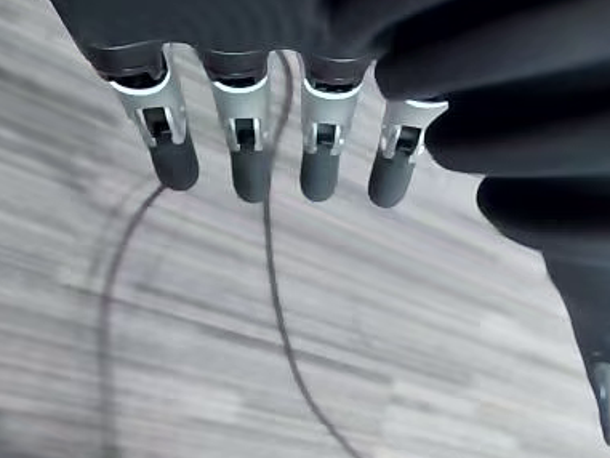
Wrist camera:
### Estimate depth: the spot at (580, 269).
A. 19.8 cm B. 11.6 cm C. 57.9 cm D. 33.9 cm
B.

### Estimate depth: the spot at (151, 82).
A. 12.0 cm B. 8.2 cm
A.

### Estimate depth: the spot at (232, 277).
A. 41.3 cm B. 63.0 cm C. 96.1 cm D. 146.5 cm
B.

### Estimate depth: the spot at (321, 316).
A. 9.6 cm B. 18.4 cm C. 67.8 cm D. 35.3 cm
C.

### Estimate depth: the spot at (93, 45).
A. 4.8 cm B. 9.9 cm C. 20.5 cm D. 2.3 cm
B.

